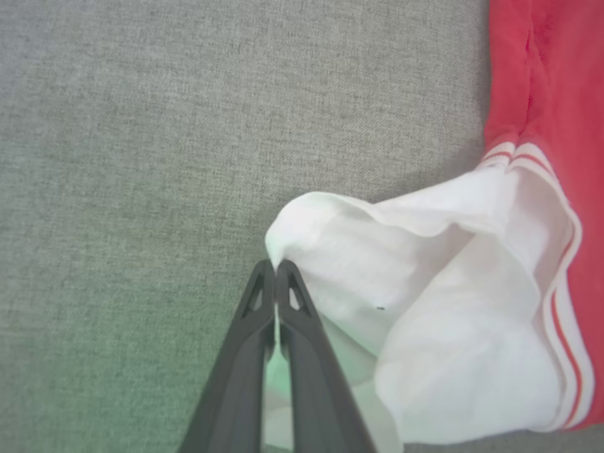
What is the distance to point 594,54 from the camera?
0.142m

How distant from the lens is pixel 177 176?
104 millimetres

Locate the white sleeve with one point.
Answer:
[446,302]

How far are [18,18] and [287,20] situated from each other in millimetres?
103

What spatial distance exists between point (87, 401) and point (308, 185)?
10.5 cm

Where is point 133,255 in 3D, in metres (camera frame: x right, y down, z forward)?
(-0.056, 0.010, 0.099)

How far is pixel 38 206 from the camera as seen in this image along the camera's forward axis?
9.5 cm

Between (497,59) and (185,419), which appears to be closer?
(185,419)

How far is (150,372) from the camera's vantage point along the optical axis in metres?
0.099

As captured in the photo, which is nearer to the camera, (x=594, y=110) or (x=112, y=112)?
(x=112, y=112)

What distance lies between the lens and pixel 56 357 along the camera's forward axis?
94 mm

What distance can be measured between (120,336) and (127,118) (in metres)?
0.075

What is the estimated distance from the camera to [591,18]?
0.473 ft

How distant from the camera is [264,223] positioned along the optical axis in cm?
10.9

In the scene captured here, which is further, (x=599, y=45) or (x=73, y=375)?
(x=599, y=45)

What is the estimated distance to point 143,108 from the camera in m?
0.104

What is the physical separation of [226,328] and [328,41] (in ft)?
0.388

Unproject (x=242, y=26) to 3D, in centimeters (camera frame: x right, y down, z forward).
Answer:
(-2.3, -8.0, 11.7)
